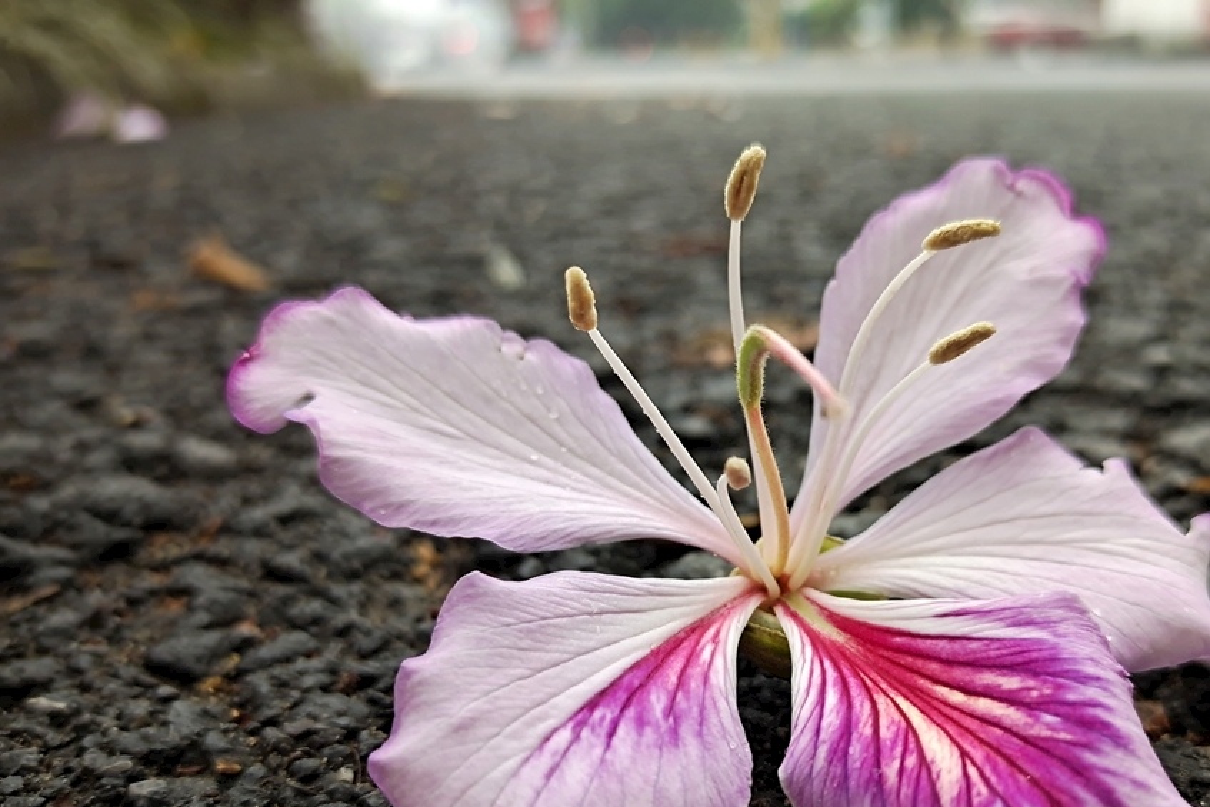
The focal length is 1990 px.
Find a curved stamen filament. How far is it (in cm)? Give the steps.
Pixel: (847, 449)
Opposite edges: (795, 587), (947, 224)
Apparent span = sqrt((947 - 795)**2 + (587 - 224)**2) = 394 px
Real span ~ 3.5 cm
Distance = focal length * real span / apparent span = 1990 * 3.5 / 394 = 17.7 cm
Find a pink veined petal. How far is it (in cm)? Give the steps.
Pixel: (462, 430)
Opposite edges: (250, 352), (729, 540)
Apparent span = sqrt((729 - 250)**2 + (540 - 352)**2) = 515 px
Real span ~ 4.6 cm
Distance = focal length * real span / apparent span = 1990 * 4.6 / 515 = 17.8 cm
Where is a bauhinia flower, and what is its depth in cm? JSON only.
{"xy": [865, 622], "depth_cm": 17.0}
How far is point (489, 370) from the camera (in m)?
0.184
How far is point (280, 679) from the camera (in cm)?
19.5
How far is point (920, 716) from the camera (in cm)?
16.0
